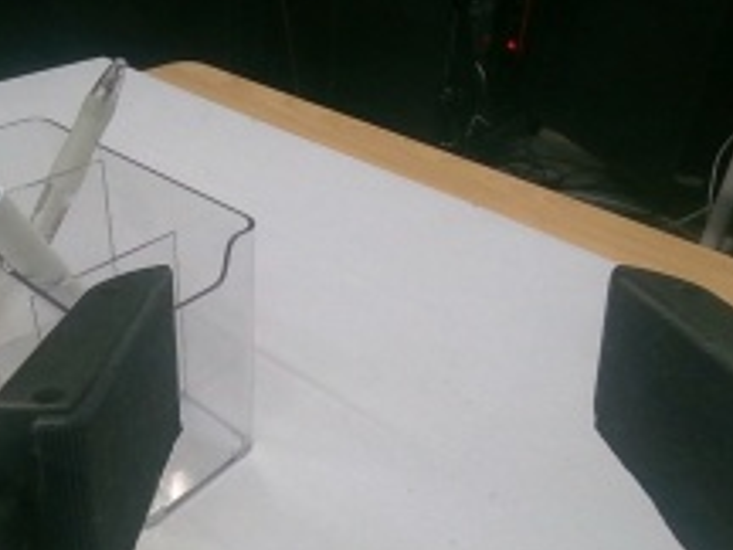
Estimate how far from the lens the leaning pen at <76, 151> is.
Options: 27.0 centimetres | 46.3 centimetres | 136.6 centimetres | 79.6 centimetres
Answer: 27.0 centimetres
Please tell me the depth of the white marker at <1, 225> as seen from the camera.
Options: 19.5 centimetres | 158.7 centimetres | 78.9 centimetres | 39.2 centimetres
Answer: 19.5 centimetres
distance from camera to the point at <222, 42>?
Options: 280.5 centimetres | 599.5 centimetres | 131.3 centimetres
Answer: 131.3 centimetres
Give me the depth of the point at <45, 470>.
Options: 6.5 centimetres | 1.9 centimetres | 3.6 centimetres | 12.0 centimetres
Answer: 6.5 centimetres
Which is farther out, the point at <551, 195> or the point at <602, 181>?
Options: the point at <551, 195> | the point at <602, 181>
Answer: the point at <602, 181>
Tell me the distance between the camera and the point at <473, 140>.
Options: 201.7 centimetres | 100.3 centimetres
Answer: 201.7 centimetres
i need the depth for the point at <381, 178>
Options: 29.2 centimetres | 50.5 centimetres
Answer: 50.5 centimetres
